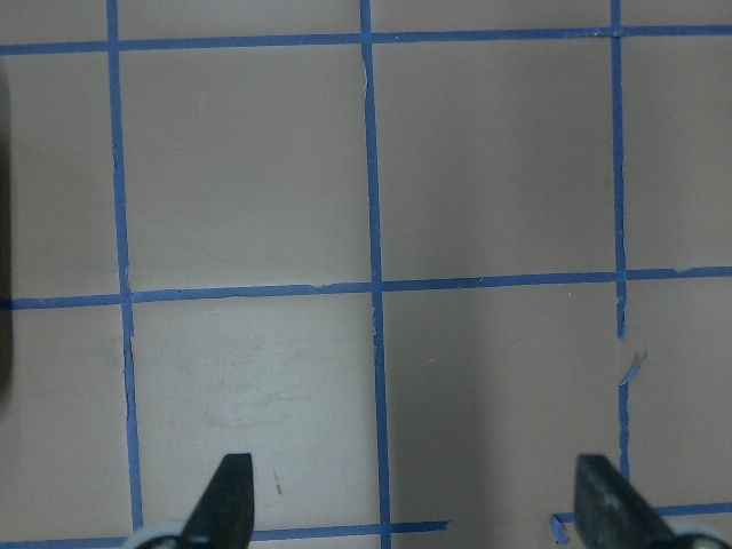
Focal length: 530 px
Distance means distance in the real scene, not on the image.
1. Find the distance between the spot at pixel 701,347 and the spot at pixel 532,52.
approximately 33.5 centimeters
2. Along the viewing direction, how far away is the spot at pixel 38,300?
approximately 50.3 centimeters
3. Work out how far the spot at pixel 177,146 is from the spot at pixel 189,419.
approximately 26.1 centimeters
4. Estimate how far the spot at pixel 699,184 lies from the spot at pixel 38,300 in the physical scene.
approximately 64.9 centimeters
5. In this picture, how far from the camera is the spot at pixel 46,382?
approximately 50.6 centimeters
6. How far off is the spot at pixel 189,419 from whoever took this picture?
approximately 51.1 centimeters
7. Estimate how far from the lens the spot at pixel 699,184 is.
approximately 52.0 centimeters
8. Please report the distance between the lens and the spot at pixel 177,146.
approximately 50.3 centimeters
